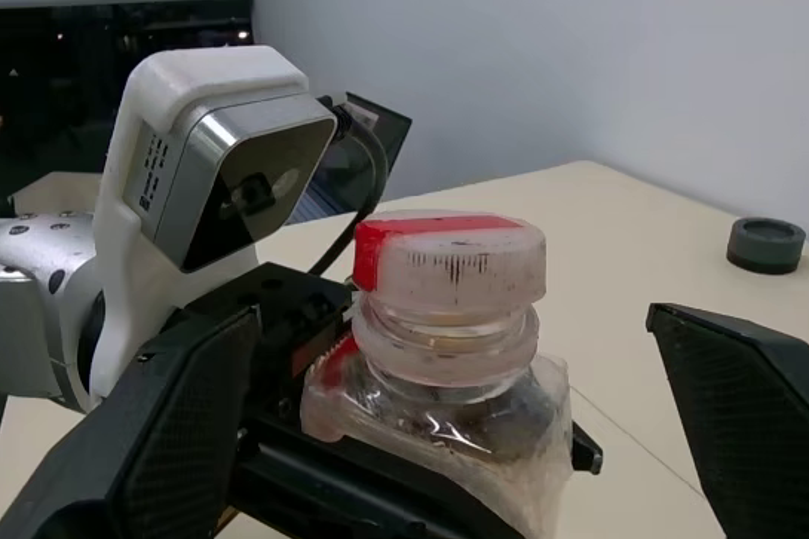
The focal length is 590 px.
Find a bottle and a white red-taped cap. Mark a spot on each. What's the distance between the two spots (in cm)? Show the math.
Bottle: pixel (438, 379), depth ≈ 11.5 cm
White red-taped cap: pixel (422, 260), depth ≈ 10.9 cm
Gap in the image plane ≈ 2.4 cm
Depth gap = 11.5 − 10.9 = 0.6 cm
Total distance = √(gap in the image plane² + depth gap²) = √(2.4² + 0.6²) = 2.5 cm
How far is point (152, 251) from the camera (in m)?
0.134
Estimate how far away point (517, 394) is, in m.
0.121
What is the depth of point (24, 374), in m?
0.181
